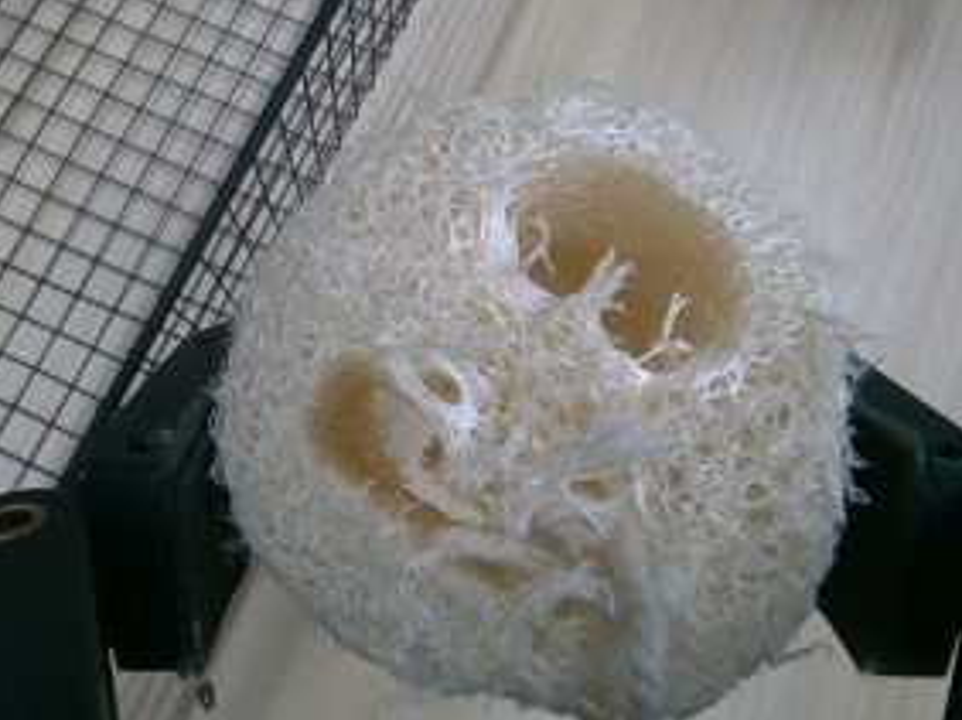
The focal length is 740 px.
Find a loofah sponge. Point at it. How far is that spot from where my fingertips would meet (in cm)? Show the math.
Where the fingertips would meet: at (500, 370), depth ≈ 11.4 cm
Loofah sponge: at (533, 424), depth ≈ 6.4 cm
Ahead = object depth − fingertip depth = 6.4 − 11.4 = -5.0 cm
Right of the fingertips ≈ -0.1 cm
Down from the fingertips ≈ 0.1 cm
Straight-line distance = √(ahead² + right² + down²) = √((-5.0)² + (-0.1)² + 0.1²) = 5.0 cm
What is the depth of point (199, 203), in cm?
24.4
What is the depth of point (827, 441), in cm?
6.7
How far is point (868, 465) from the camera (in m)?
0.07
